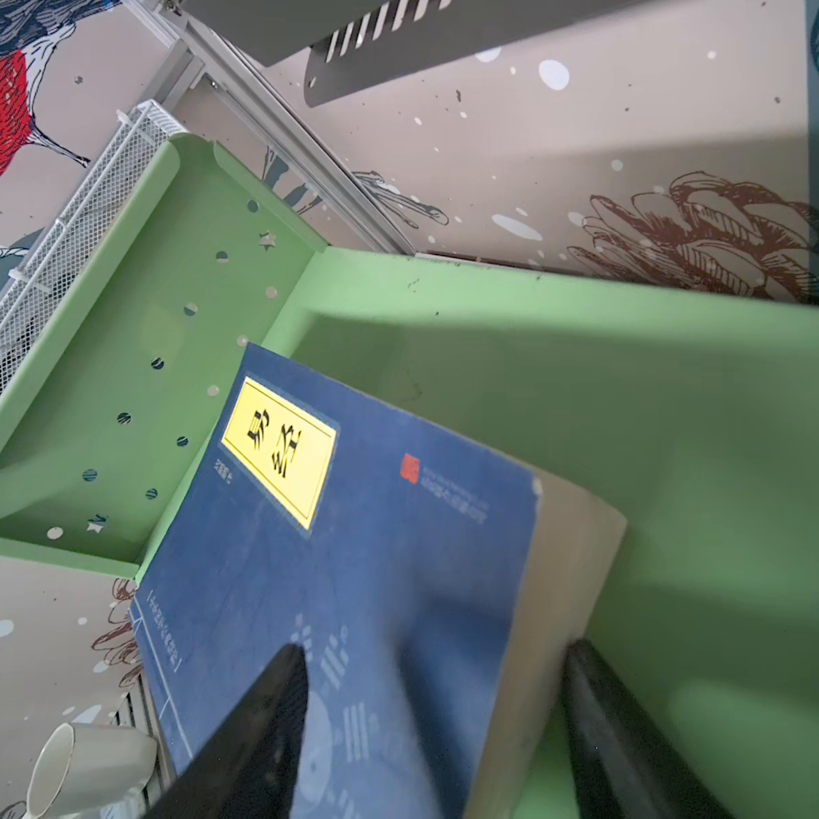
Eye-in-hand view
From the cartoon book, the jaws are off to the right as seen in the photo.
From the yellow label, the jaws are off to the right as seen in the photo.
